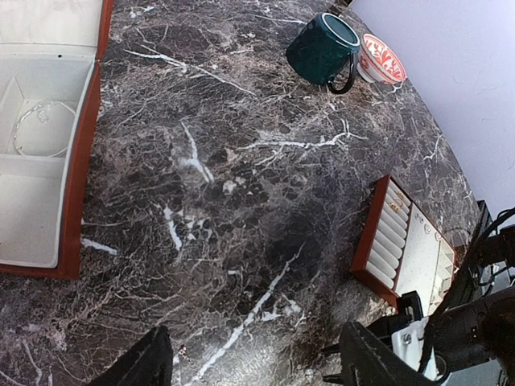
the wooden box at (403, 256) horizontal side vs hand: Right.
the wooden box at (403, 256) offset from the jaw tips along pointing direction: 19.3 cm.
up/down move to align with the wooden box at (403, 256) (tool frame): Down: 11.5 cm.
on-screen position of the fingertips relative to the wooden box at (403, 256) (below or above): Below.
